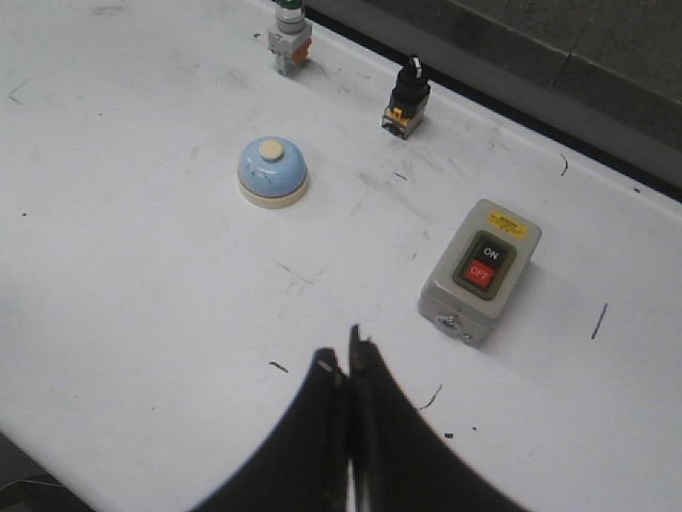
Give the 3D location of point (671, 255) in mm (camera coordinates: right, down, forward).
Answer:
(294, 10, 466)

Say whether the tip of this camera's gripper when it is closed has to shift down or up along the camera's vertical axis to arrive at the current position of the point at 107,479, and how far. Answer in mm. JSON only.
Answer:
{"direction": "down", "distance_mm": 117}

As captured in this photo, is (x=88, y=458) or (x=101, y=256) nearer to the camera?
(x=88, y=458)

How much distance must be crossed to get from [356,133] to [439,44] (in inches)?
4.94

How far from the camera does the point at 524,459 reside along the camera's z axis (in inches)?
14.37

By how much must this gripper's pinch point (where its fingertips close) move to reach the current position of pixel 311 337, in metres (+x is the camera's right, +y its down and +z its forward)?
(-0.023, 0.039, 0.281)

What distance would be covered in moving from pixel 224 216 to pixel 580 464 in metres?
0.328

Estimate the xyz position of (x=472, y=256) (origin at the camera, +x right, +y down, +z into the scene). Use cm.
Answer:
(9.9, 0.9, 38.5)

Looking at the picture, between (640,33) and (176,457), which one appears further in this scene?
(640,33)

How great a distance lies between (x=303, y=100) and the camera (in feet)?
1.719

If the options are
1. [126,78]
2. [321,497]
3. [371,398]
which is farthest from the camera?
[126,78]

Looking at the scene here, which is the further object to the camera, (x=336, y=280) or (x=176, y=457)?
(x=336, y=280)

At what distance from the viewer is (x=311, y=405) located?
87 millimetres

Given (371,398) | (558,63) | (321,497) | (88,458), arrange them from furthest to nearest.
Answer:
(558,63), (88,458), (371,398), (321,497)

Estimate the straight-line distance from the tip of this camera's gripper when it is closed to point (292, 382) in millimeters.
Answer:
273

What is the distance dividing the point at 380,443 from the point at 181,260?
14.54 inches

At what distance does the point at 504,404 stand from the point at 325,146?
272mm

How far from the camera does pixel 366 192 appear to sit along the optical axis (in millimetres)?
473

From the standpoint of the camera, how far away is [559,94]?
19.38 inches

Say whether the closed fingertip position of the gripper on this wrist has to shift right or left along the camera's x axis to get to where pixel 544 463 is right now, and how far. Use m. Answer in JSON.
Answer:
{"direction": "right", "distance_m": 0.139}

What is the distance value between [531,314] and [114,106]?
41.7 cm

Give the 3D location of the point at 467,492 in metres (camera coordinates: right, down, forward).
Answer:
(0.016, 0.030, 0.063)

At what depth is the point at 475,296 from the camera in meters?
0.370

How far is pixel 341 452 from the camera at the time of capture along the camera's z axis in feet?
0.275

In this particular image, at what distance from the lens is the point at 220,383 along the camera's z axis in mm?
373

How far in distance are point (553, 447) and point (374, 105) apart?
34.3cm

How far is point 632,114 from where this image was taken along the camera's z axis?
45.2cm
